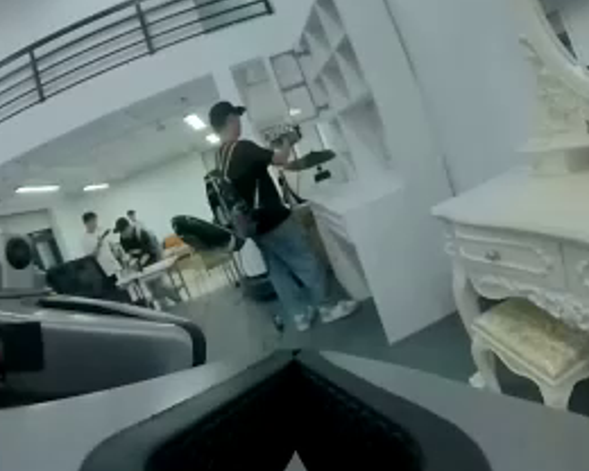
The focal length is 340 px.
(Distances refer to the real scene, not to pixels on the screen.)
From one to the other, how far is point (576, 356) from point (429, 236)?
112.6cm

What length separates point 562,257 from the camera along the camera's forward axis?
1.944ft

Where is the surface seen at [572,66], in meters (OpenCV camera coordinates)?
(0.770, -0.440, 0.706)

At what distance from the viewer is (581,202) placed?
0.611m

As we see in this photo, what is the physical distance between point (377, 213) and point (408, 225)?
0.607 ft

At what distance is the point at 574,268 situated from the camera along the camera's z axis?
0.570 m

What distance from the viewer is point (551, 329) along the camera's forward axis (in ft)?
2.549

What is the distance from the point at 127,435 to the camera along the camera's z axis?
63mm

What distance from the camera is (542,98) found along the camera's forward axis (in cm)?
84.2

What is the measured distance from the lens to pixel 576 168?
2.486 ft

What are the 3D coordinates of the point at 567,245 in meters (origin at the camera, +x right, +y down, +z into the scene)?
(0.532, 0.038, 0.568)

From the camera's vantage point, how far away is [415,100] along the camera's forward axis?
1591 millimetres

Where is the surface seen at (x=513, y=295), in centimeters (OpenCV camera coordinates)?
(56.1, 17.2, 80.6)

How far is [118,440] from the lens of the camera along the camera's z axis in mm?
62
